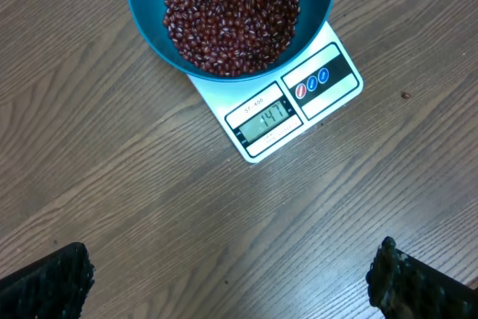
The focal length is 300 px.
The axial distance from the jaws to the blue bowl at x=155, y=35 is 8 inches.
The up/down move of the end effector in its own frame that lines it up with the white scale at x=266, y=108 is 1 inch down.
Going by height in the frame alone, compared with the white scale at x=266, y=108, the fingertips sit lower.
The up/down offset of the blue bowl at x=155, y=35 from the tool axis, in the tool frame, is 2 inches up.
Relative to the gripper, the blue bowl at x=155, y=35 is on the left.
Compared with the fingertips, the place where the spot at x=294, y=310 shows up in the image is lower.
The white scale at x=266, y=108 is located 10 inches from the end effector's fingertips.
